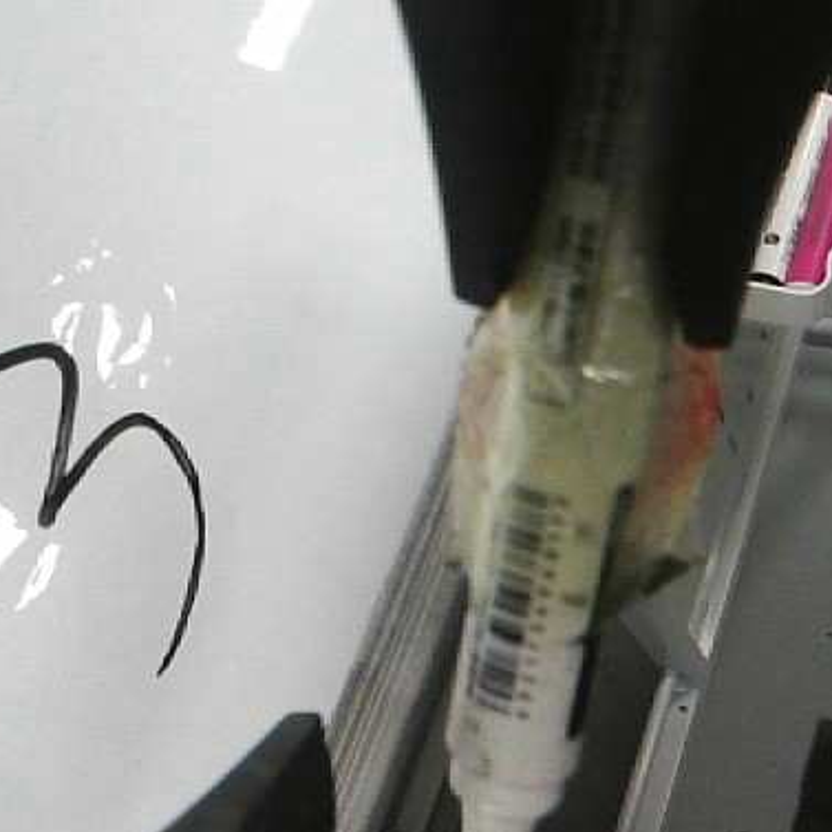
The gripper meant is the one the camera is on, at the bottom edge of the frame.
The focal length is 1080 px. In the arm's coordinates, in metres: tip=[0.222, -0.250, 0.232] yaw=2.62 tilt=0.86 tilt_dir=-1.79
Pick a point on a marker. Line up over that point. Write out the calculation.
Marker: at (826, 210)
Spot straight below the gripper: (562, 794)
Gap right in the picture ~ 0.032 m
Gap up in the picture ~ 0.290 m
Picture right, in the arm's axes = (cos(yaw), sin(yaw)) = (cos(2.62), sin(2.62)) = (-0.867, 0.498)
Picture up, in the arm's axes = (-sin(yaw), cos(yaw)) = (-0.498, -0.867)
Move = gap right * picture right + gap up * picture up = 0.032 * (-0.867, 0.498) + 0.290 * (-0.498, -0.867) = (-0.172, -0.235) m
Goal = tip + move = (0.222, -0.250) + (-0.172, -0.235) = (0.050, -0.485) m
Length of the move = sqrt((-0.172)**2 + (-0.235)**2) = 0.291 m
Lined up already (within 0.02 m)? 0.291 >= 0.02, so no
